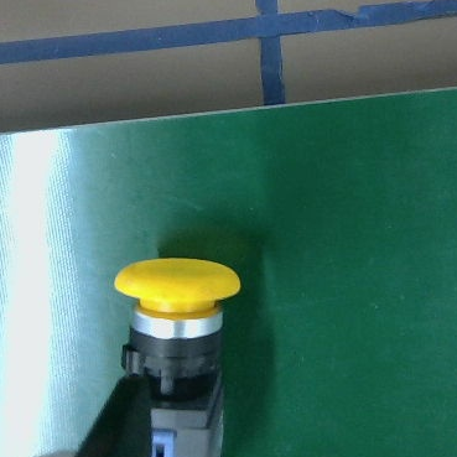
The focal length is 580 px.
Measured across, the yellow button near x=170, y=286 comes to 0.7 inches.
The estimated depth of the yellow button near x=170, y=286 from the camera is 7.2 inches.
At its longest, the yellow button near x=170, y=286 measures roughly 1.6 inches.
